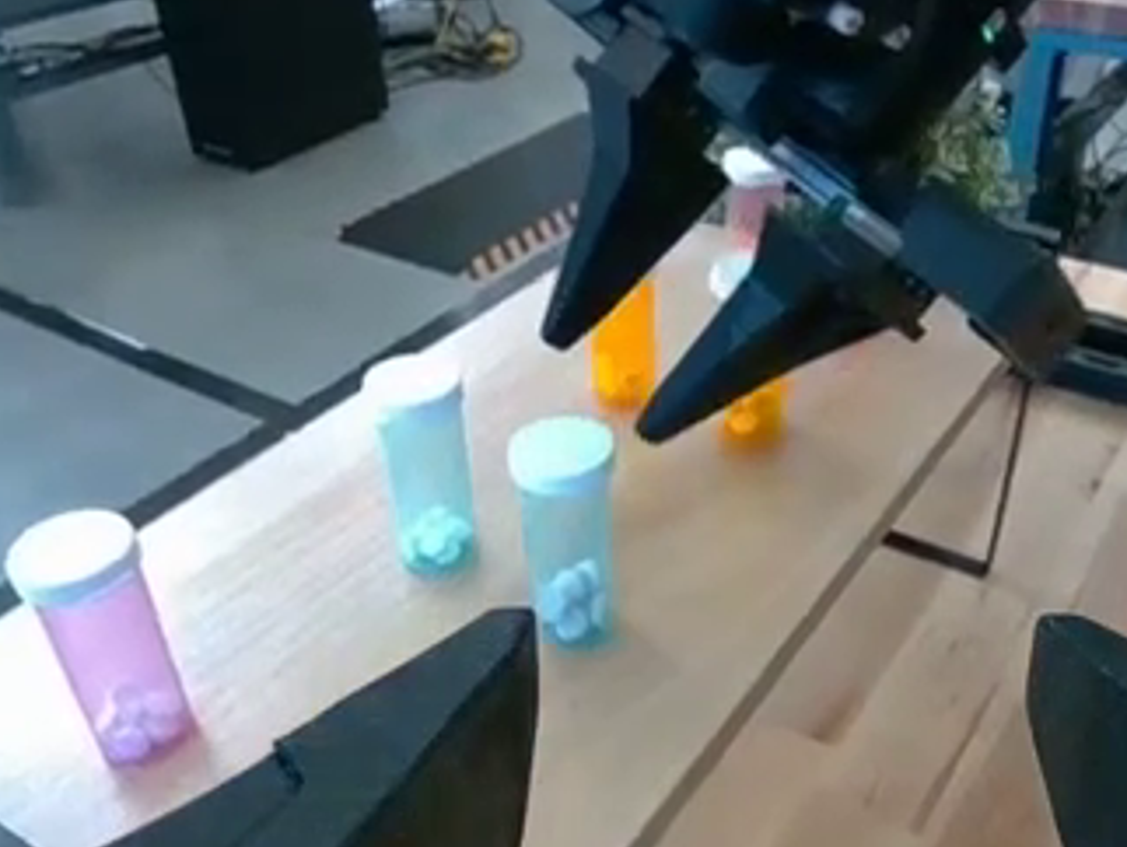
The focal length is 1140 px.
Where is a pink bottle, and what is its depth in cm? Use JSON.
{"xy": [96, 635], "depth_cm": 24.9}
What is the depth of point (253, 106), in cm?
305.9
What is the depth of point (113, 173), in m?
3.13
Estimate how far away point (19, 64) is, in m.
3.03
